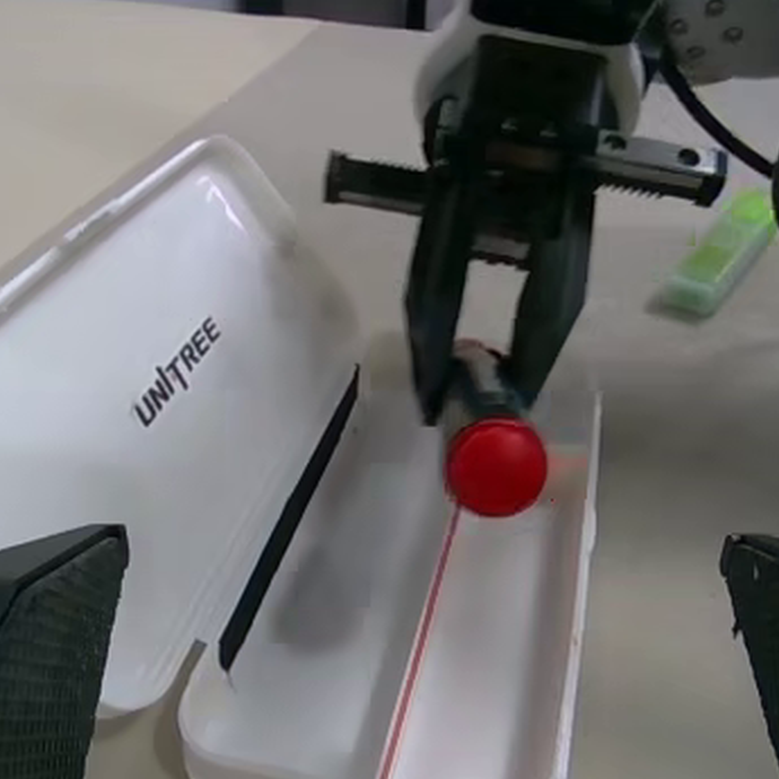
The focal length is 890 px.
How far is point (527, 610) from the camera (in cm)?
24.1
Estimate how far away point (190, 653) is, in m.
0.216
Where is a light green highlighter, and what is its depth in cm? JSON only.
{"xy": [712, 249], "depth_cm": 39.7}
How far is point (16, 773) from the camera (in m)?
0.072
